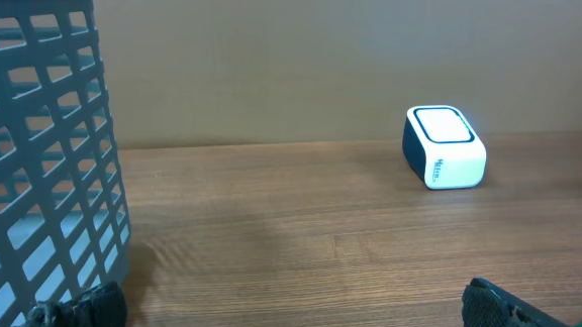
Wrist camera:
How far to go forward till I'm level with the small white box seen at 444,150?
About 13.9 inches, forward only.
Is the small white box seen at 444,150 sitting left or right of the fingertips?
Pretty sure it's right.
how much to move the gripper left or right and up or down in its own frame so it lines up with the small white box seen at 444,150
Move 7.9 inches to the right and 3.4 inches down.
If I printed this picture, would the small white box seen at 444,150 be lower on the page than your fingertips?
No.
